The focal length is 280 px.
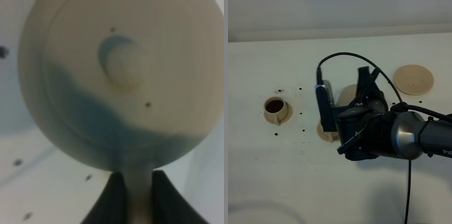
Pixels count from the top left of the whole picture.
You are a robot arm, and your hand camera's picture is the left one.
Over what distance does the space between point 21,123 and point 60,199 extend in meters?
0.111

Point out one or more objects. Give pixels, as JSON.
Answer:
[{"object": "brown teapot", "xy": [125, 79]}]

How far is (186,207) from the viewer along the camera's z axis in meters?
0.086

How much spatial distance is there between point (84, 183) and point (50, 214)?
4.5 cm

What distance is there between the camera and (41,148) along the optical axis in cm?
23.5

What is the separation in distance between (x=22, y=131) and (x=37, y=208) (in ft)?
0.302

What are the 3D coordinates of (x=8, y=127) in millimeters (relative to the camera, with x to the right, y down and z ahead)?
(-71, 11, 202)

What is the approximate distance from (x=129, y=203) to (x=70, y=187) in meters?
0.196

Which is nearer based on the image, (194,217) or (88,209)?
(194,217)

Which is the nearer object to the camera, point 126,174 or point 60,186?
point 126,174

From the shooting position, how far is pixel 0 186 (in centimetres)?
22.1

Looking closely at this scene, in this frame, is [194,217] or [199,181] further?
[199,181]

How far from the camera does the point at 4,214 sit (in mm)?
239

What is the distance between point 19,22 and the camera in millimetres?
173

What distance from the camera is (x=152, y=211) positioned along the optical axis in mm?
105

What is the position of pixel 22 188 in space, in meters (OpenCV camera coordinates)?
(-0.073, 0.063, 0.240)

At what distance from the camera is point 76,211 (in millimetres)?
320

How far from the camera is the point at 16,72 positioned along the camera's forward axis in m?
0.187
